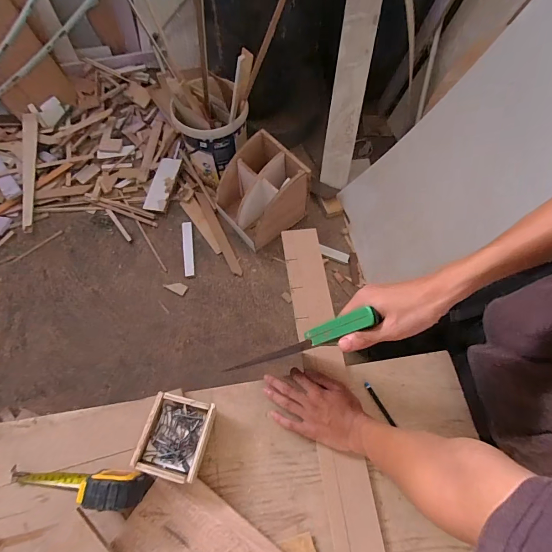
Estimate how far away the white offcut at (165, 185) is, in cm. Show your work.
Opposite edges: (171, 158), (153, 211)
Physical span ≈ 27.3 cm
Span in pixels = sqrt((171 - 153)^2 + (211 - 158)^2) = 56 px
Focal length ≈ 330 px
Depth = focal length * physical span / span in pixels = 330 * 27.3 / 56 = 160.9 cm
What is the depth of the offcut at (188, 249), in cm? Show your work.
Opposite edges: (186, 222), (189, 277)
Physical span ≈ 25.8 cm
Span in pixels = sqrt((189 - 186)^2 + (277 - 222)^2) = 55 px
Depth = focal length * physical span / span in pixels = 330 * 25.8 / 55 = 154.8 cm
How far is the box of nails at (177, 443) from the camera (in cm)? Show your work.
Opposite edges: (187, 398), (160, 478)
Physical span ≈ 13.3 cm
Span in pixels = sqrt((187 - 160)^2 + (478 - 398)^2) = 84 px
Depth = focal length * physical span / span in pixels = 330 * 13.3 / 84 = 52.2 cm
